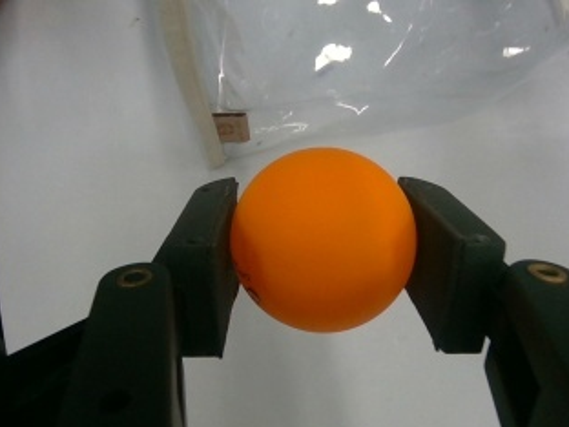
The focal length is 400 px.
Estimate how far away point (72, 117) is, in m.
0.273
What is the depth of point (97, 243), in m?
0.260
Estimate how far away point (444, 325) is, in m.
0.081
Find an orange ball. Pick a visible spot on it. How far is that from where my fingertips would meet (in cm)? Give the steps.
Where the fingertips would meet: at (320, 241), depth ≈ 11.2 cm
Orange ball: at (323, 229), depth ≈ 8.4 cm
Ahead = object depth - fingertip depth = 8.4 - 11.2 = -2.8 cm
Right of the fingertips ≈ -0.2 cm
Down from the fingertips ≈ -0.4 cm
Total distance = √(ahead² + right² + down²) = √((-2.8)² + (-0.2)² + (-0.4)²) = 2.8 cm
